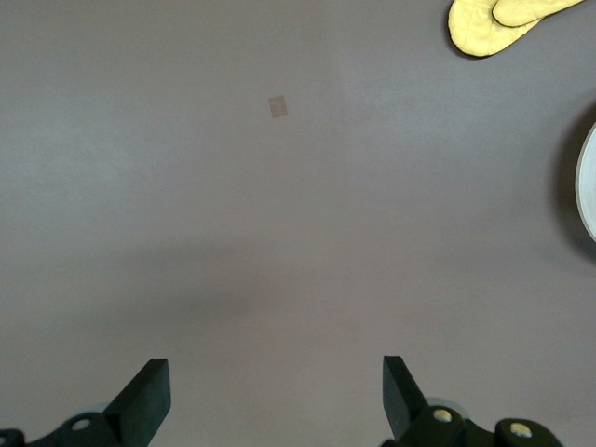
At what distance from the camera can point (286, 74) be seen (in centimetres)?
53.6

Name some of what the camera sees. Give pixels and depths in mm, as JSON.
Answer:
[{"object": "mitt", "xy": [504, 20], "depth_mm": 498}]

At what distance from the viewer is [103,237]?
57.7 cm

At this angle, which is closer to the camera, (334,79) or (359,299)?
(334,79)

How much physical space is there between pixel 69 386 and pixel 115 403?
0.64 m

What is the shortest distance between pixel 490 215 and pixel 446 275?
0.12 m

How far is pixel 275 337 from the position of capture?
1.962 ft

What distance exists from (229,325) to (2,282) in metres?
0.38

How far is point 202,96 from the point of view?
0.54 meters

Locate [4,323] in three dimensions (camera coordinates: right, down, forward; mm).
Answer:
(-498, 161, 600)

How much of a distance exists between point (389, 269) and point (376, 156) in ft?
0.59

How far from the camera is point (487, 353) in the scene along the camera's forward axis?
598 mm

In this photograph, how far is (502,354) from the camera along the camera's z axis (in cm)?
59.8

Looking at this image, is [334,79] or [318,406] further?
[318,406]

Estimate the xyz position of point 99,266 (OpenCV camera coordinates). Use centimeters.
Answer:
(-32.9, 6.4, 58.4)

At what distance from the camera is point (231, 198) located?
0.56 meters

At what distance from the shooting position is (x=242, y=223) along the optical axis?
1.868ft

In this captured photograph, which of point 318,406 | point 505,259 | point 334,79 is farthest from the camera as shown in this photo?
point 318,406
